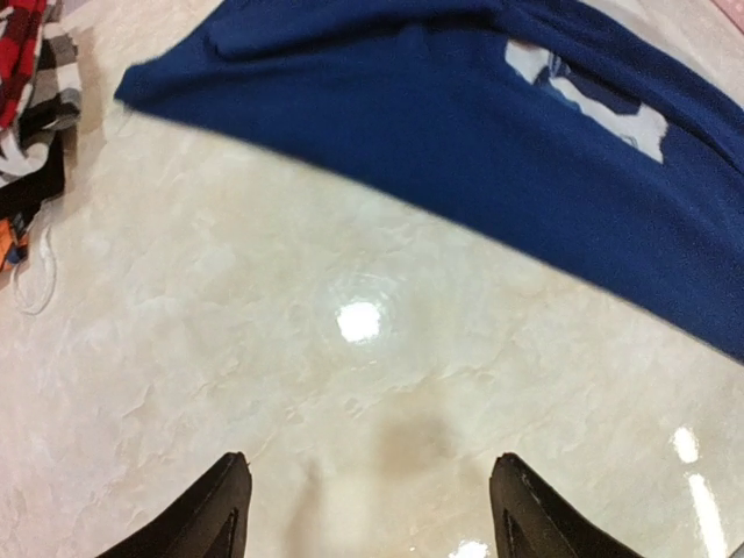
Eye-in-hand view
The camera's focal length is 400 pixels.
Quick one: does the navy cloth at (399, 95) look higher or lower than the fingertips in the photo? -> Higher
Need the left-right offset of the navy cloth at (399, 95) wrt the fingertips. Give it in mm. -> 17 mm to the right
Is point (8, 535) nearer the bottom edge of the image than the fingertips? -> Yes
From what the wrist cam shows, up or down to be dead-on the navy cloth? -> Up
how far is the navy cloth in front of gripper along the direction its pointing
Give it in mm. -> Around 182 mm
